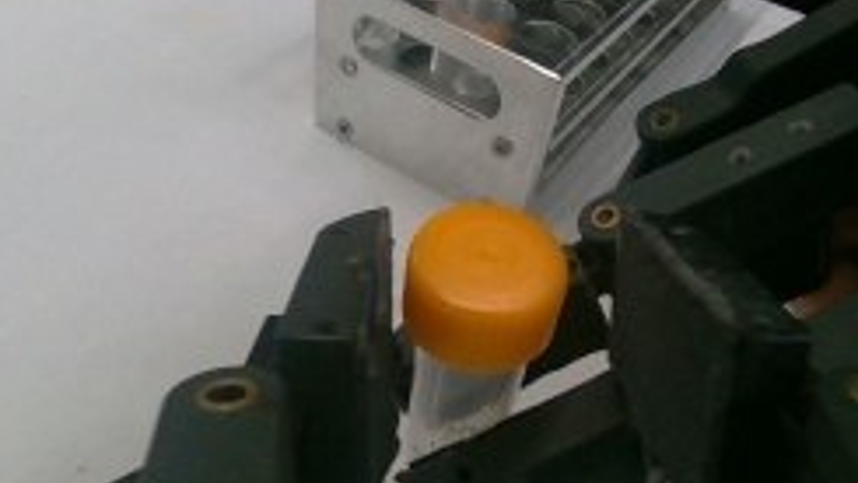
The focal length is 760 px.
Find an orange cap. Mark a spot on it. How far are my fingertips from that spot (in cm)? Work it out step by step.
Where the fingertips would meet: at (494, 275), depth ≈ 11.2 cm
Orange cap: at (485, 260), depth ≈ 9.8 cm
Ahead = object depth - fingertip depth = 9.8 - 11.2 = -1.4 cm
Right of the fingertips ≈ -0.2 cm
Down from the fingertips ≈ -0.2 cm
Total distance = √(ahead² + right² + down²) = √((-1.4)² + (-0.2)² + (-0.2)²) = 1.4 cm
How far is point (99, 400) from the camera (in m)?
0.23
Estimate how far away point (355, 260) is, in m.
0.09
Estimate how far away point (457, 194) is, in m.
0.30
